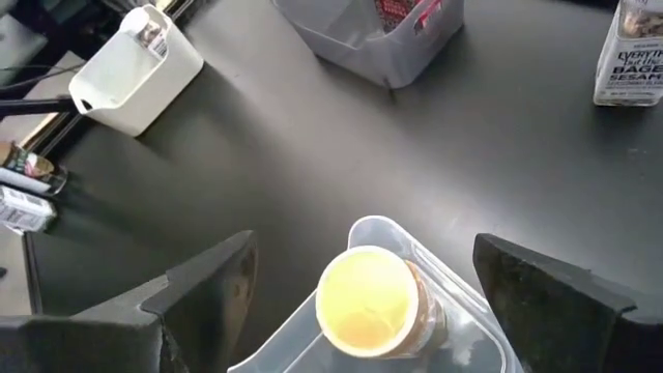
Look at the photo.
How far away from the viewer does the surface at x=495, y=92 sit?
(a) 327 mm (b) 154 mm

(a)

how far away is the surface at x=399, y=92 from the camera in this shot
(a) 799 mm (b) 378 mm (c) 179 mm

(b)

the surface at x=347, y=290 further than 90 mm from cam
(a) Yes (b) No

(a)

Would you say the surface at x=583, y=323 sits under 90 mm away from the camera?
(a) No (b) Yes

(b)

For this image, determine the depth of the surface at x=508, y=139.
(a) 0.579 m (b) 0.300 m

(b)

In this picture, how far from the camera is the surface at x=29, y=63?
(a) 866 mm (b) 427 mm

(a)

